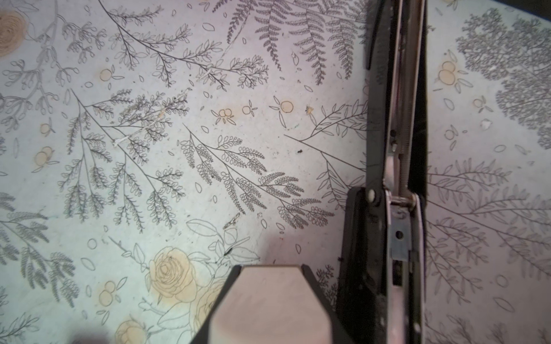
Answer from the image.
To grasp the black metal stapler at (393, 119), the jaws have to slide right.
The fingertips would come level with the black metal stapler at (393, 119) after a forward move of 1.5 inches.
